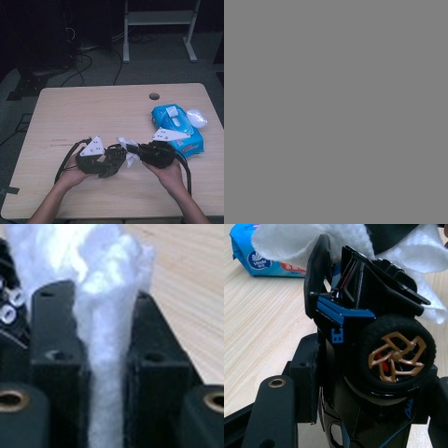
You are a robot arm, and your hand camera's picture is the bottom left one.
Determine whether pixel (103, 318) is located at a distance greater than 1 in from the camera.
Yes.
Determine whether the white wipe at (103, 308) is located at a distance greater than 2 in from the camera.
Yes.
Determine whether pixel (184, 428) is located at a distance greater than 2 in from the camera.
Yes.
Determine whether pixel (94, 383) is located at a distance greater than 6 in from the camera.
No.
